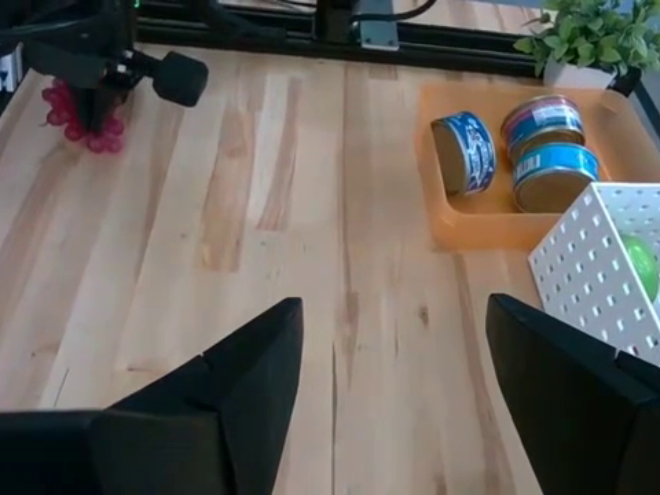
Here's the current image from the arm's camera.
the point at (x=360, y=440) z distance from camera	349 mm
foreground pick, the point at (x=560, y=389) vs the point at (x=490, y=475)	the point at (x=560, y=389)
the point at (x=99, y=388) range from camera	360 mm
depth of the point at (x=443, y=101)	500 mm
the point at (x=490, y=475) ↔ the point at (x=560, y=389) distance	319 mm
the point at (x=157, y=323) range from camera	390 mm
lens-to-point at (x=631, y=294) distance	300 mm
